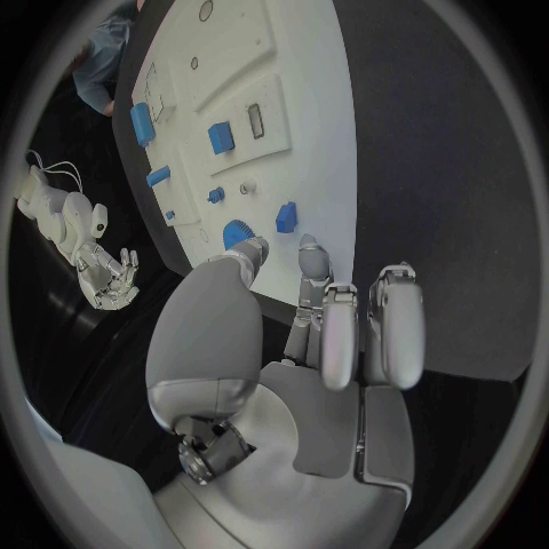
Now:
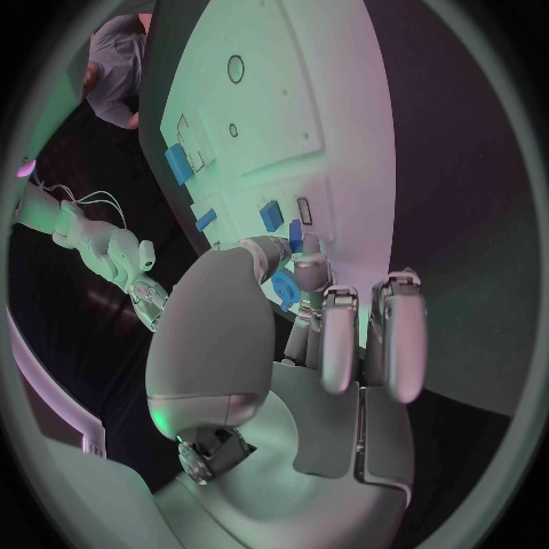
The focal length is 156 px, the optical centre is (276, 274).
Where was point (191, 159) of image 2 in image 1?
[153, 111]
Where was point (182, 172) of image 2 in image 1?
[143, 129]
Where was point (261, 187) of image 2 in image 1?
[214, 112]
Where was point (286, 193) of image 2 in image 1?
[237, 107]
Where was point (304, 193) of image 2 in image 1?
[255, 99]
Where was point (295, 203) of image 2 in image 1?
[246, 114]
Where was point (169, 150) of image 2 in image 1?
[135, 107]
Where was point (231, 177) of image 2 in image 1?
[188, 120]
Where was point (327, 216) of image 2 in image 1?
[279, 117]
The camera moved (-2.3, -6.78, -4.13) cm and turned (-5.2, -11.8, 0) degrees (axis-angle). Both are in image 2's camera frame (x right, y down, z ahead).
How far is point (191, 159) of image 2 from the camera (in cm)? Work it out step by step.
In image 1: (153, 111)
Lens distortion: too large to triangulate
Depth by eye ≈ 19.5 cm
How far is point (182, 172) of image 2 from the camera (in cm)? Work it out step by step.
In image 1: (143, 129)
Lens distortion: too large to triangulate
Depth by eye ≈ 22.4 cm
